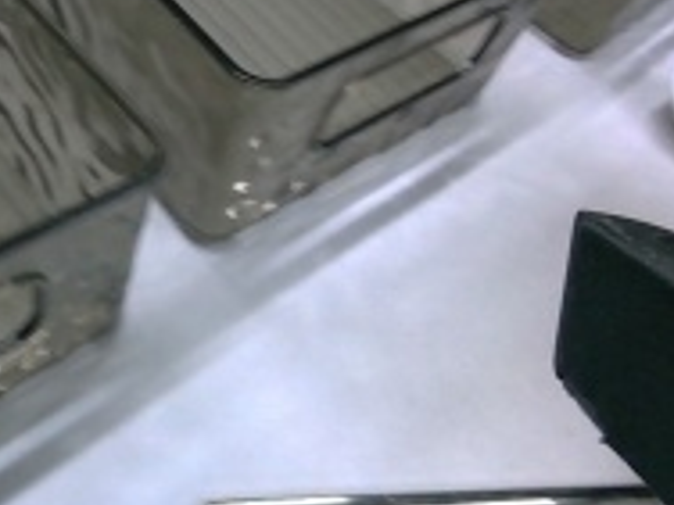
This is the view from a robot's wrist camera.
How far is the surface at x=593, y=442 from where the picture was taken?
1: 164 mm
2: 256 mm
3: 105 mm
4: 67 mm
2
How far is the surface at x=285, y=205 from where the picture was taken?
1: 101 mm
2: 265 mm
3: 163 mm
2
How far is the surface at x=665, y=5 from where the picture was taken?
1: 412 mm
2: 189 mm
3: 87 mm
1
How far is the surface at x=249, y=145 from where the picture was taken?
1: 209 mm
2: 112 mm
1
How far is the surface at x=238, y=127 from where the picture was taken?
1: 201 mm
2: 103 mm
1
